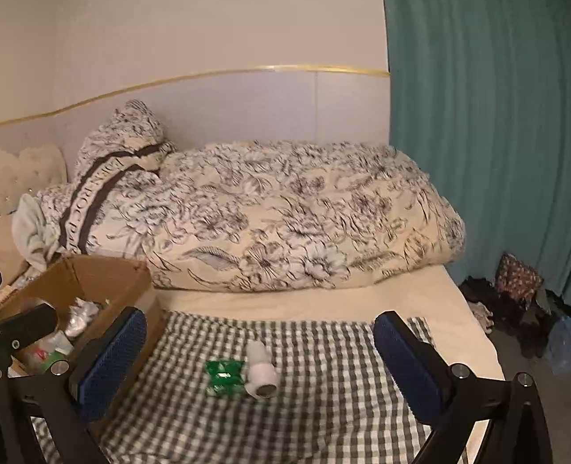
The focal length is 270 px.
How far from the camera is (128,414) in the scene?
0.943 feet

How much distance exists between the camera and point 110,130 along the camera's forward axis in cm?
82.1

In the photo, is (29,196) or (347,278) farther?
(29,196)

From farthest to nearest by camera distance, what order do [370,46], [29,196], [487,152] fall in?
1. [487,152]
2. [370,46]
3. [29,196]

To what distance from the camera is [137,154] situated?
2.556 ft

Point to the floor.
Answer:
[541,388]

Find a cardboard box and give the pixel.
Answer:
(129, 280)

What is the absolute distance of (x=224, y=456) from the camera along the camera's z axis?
0.817 feet

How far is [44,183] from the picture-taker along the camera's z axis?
118.6 centimetres

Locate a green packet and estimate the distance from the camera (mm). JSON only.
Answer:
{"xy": [223, 375], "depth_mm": 358}

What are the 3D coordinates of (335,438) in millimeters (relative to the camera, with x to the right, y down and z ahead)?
(71, 264, 276)

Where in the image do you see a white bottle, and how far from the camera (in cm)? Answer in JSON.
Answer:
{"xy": [260, 371], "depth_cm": 35.6}

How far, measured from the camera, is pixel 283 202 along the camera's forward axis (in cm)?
66.8

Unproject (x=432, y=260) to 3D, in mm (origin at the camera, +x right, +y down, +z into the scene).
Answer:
(375, 72, 621)

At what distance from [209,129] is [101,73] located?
0.822 meters

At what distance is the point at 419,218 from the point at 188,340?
59.1 centimetres

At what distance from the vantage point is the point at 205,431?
0.942 ft

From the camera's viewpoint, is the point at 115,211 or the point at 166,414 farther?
the point at 115,211

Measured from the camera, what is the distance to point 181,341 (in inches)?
17.52

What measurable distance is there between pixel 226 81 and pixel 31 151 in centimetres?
130.6

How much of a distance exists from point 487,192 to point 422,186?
0.880 m
